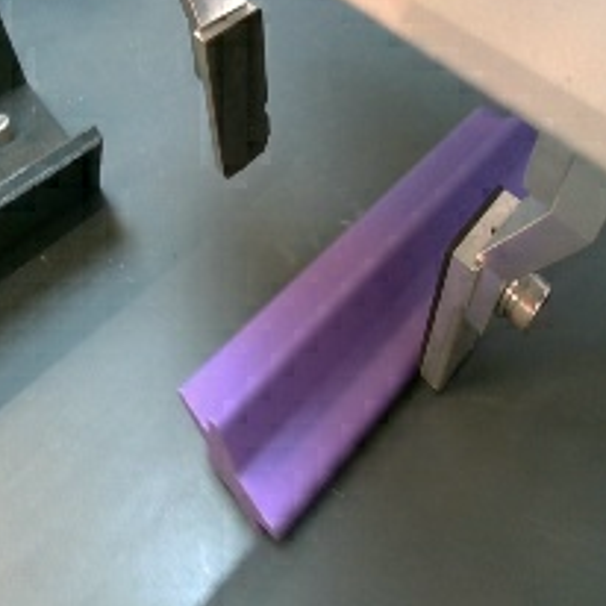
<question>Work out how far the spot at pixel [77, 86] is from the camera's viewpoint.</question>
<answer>25.1 centimetres.</answer>
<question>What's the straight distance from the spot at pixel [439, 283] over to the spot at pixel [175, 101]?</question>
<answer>17.8 centimetres.</answer>
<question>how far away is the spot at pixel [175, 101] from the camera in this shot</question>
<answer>24.4 centimetres.</answer>
